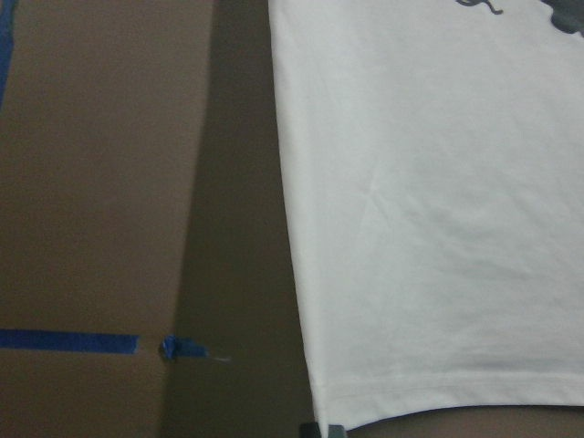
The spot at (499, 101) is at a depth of 29 cm.
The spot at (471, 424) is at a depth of 26 cm.
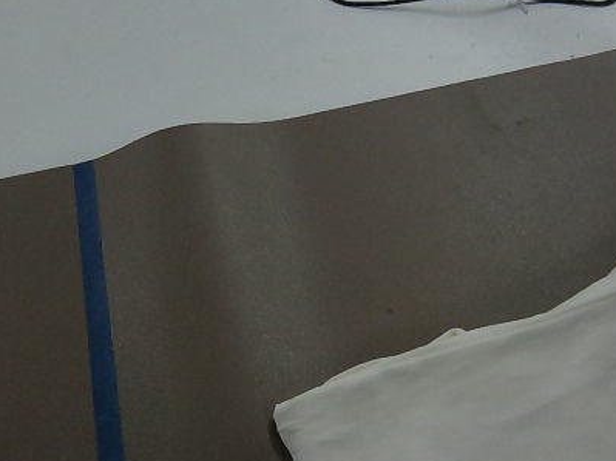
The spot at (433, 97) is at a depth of 37 cm.
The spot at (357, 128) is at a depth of 36 cm.
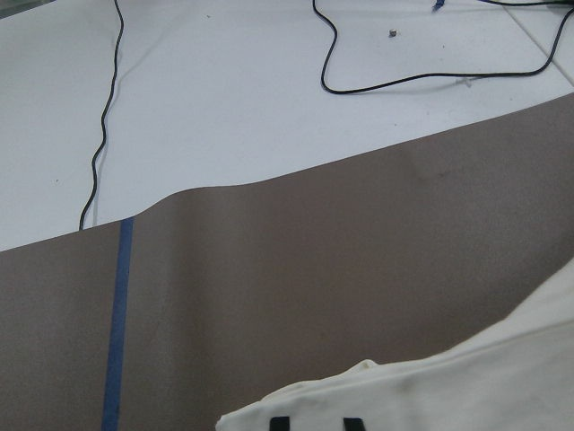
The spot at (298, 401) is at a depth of 19 cm.
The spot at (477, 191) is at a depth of 25 cm.
